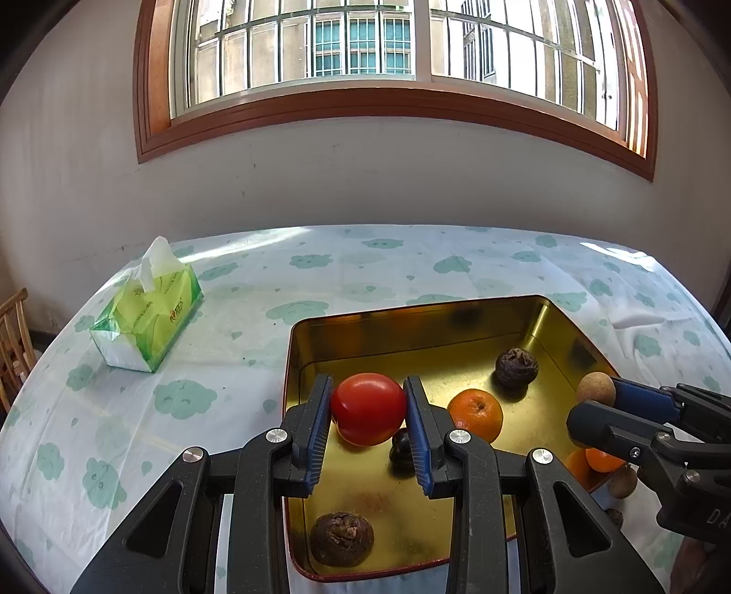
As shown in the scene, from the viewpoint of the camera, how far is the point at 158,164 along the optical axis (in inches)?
20.26

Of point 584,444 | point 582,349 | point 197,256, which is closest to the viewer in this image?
point 584,444

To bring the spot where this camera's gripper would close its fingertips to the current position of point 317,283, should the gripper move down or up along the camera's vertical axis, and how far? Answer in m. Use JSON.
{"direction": "up", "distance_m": 0.068}

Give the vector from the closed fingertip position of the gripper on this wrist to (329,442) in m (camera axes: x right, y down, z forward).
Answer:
(-0.026, 0.056, 0.047)

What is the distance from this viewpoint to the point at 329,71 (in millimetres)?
576

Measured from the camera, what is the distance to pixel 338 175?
1.854 ft

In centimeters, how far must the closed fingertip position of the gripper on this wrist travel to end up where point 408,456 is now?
6.2

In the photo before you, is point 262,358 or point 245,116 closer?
point 262,358

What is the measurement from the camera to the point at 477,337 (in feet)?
0.826

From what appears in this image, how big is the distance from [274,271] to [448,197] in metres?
0.427

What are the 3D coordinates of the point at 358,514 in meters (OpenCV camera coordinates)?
(-0.005, 0.112, 0.124)

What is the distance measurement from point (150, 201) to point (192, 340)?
0.623 metres

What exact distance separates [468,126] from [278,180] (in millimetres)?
443

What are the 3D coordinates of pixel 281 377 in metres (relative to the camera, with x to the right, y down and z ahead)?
(-0.073, 0.057, 0.225)

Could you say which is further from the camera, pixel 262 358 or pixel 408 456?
pixel 262 358

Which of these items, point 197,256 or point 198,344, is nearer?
point 198,344

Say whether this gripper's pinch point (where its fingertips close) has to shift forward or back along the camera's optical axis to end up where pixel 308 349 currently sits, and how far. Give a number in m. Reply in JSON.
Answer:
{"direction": "forward", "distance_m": 0.092}

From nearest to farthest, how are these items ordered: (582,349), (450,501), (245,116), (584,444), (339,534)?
(584,444) < (339,534) < (450,501) < (582,349) < (245,116)

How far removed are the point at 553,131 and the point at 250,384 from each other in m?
0.766

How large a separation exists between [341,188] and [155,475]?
23.70 inches

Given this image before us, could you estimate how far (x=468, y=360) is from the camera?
236 mm

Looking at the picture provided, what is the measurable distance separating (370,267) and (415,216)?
0.299 meters

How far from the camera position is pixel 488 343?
252 millimetres

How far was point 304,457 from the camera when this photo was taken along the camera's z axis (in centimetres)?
7.2

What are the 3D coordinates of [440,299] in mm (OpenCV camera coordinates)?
(84, -12, 318)

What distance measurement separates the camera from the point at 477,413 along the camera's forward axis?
158 mm

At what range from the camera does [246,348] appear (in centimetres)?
25.3
